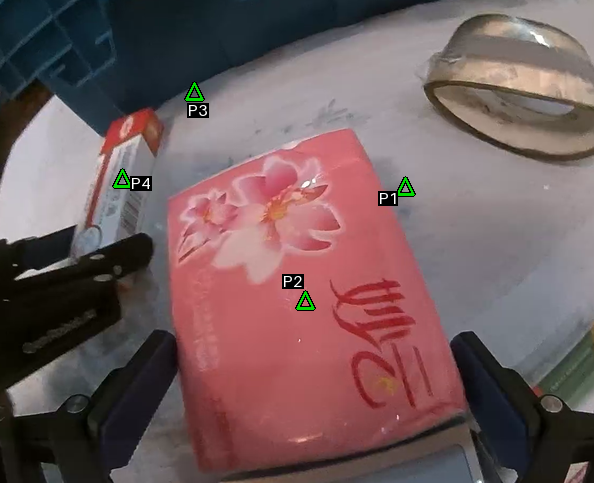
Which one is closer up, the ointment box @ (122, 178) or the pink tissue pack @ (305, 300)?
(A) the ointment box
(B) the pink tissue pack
(B)
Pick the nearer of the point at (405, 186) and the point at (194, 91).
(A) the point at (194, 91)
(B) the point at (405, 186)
(B)
